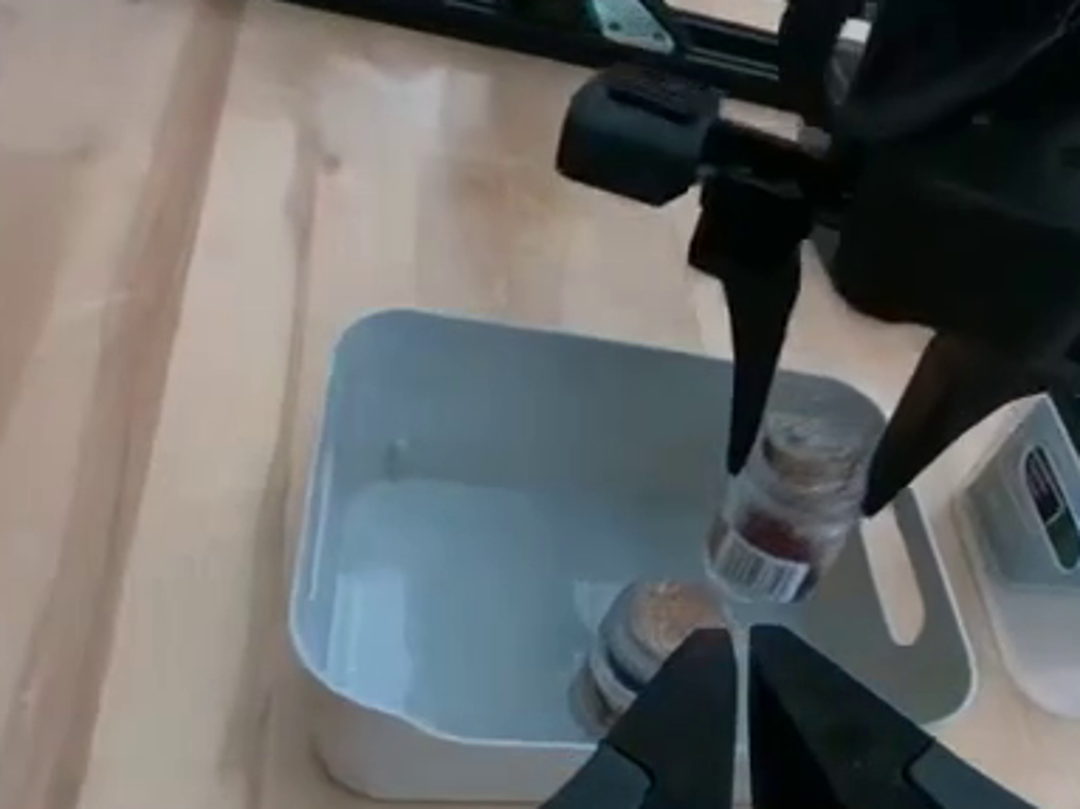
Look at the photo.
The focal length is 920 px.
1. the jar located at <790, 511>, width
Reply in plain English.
3.9 centimeters or so.
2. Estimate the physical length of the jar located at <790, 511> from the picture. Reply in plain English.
I'd put the jar located at <790, 511> at 6.3 centimeters.
